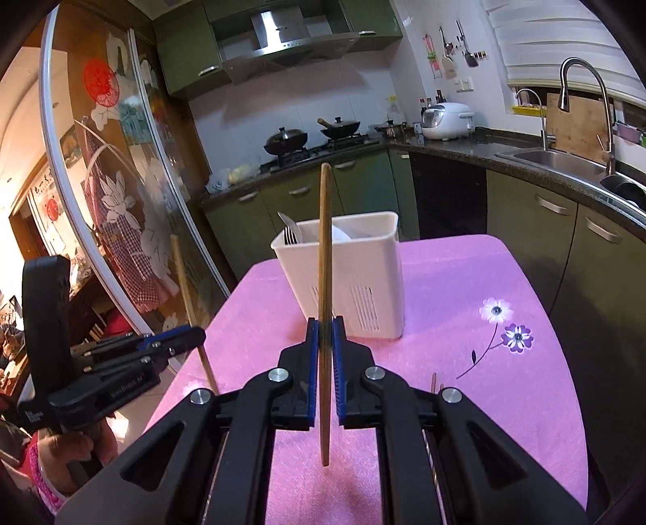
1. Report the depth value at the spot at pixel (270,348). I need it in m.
About 0.364 meters from the camera.
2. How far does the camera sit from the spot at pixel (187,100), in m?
It's about 1.456 meters away.
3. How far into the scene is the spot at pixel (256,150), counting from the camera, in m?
That's 1.816 meters.
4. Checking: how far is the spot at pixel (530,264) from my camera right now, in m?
About 0.621 meters.
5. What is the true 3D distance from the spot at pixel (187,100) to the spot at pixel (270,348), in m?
That's roughly 2.080 meters.
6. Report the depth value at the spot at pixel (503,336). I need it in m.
It's about 0.251 meters away.
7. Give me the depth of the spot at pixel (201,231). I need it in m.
Close to 1.418 meters.
